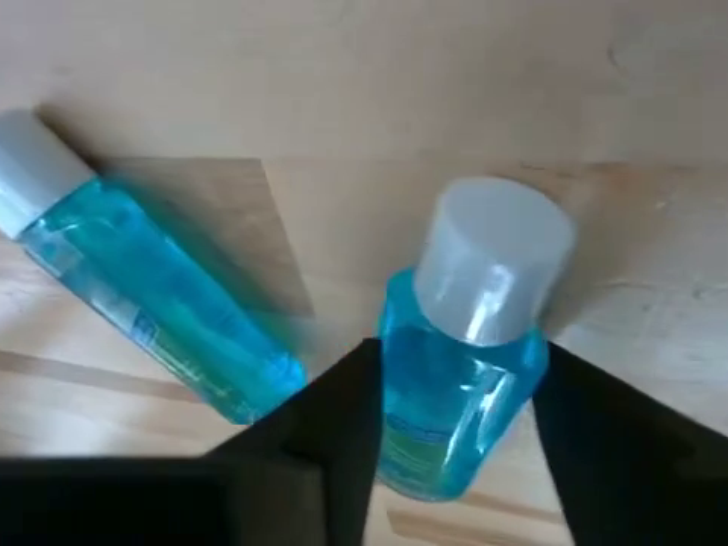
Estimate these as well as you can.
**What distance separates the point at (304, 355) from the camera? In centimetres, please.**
Its depth is about 14.2 cm.

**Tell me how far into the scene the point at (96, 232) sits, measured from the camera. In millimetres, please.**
It's about 113 mm away.

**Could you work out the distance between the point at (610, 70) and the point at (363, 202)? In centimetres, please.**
Looks like 5.0 cm.

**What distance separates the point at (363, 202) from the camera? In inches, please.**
Estimated at 3.9 in.

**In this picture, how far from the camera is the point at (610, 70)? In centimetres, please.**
About 6.7 cm.

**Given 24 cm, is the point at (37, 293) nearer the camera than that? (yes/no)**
Yes

